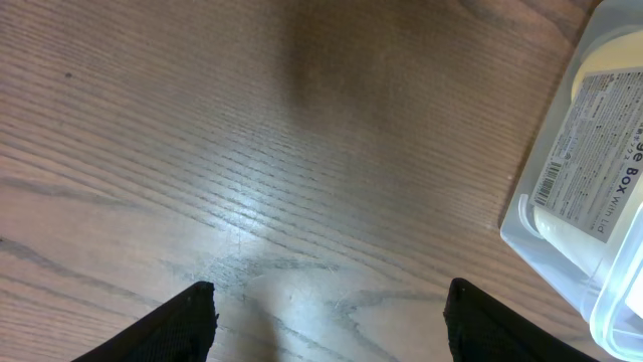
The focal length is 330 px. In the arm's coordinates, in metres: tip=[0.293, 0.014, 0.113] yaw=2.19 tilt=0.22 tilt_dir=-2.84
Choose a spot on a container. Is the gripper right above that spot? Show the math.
Container: at (599, 291)
Spot straight below the gripper: (310, 187)
Error right in the image ≈ 0.127 m
Error up in the image ≈ -0.025 m
Image right, in the arm's axes = (cos(yaw), sin(yaw)) = (cos(2.19), sin(2.19)) = (-0.580, 0.814)
Image up, in the arm's axes = (-sin(yaw), cos(yaw)) = (-0.814, -0.580)
Move = error right · image right + error up · image up = 0.127 · (-0.580, 0.814) + (-0.025) · (-0.814, -0.580) = (-0.053, 0.118) m
New position = tip + move = (0.293, 0.014) + (-0.053, 0.118) = (0.240, 0.132) m
Length of the move = √((-0.053)² + 0.118²) = 0.129 m
Lined up (within 0.02 m)? 0.129 ≥ 0.02, so no
